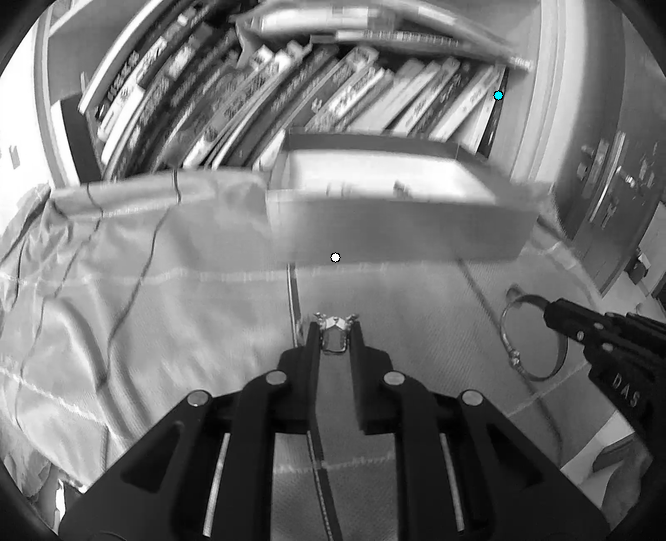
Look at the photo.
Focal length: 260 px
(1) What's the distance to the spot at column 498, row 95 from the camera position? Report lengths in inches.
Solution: I'd say 11.6 inches.
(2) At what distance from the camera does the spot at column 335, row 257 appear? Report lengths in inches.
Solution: Around 8.9 inches.
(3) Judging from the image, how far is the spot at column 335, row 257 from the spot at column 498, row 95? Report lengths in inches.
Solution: Estimated: 15.8 inches.
